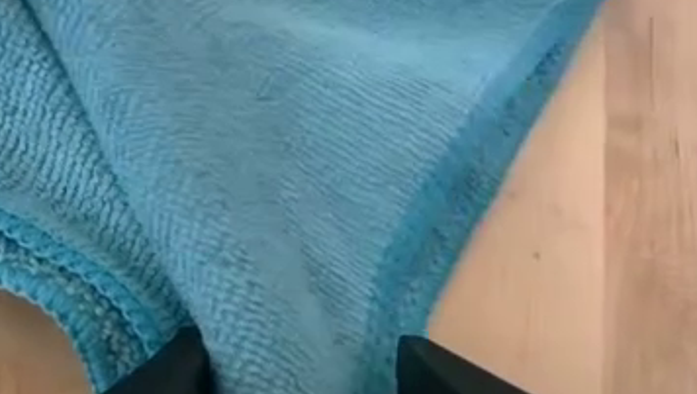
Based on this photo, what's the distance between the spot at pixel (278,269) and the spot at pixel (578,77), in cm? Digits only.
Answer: 8.3
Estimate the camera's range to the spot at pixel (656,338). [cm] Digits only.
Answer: 12.5
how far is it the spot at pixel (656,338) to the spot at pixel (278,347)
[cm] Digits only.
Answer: 7.3
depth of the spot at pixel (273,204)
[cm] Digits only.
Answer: 10.8
